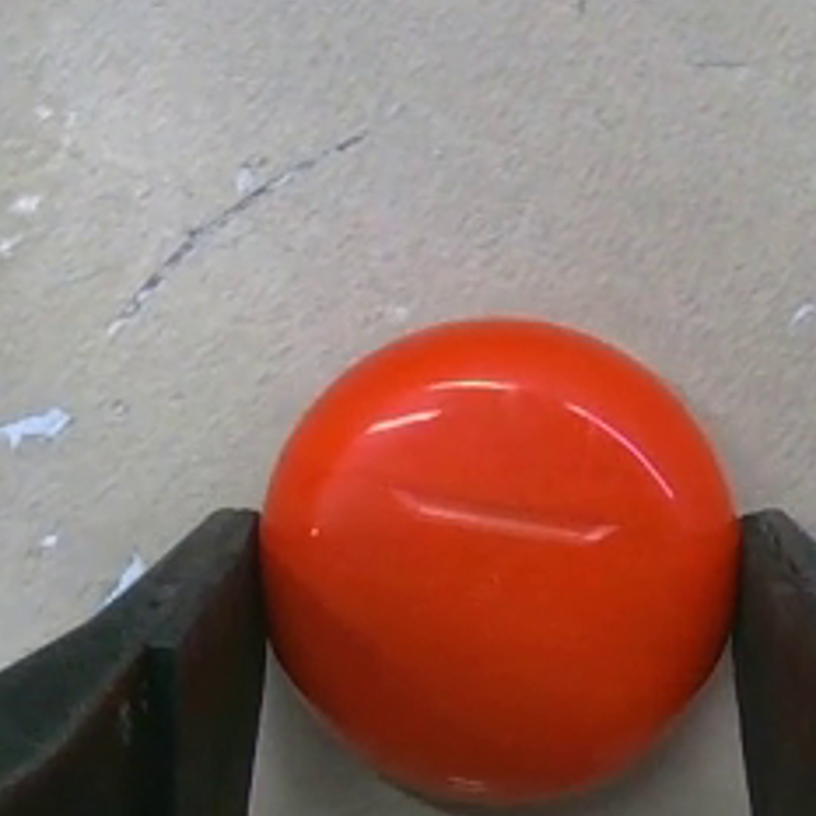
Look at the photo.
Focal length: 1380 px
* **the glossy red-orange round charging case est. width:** 4.6 cm
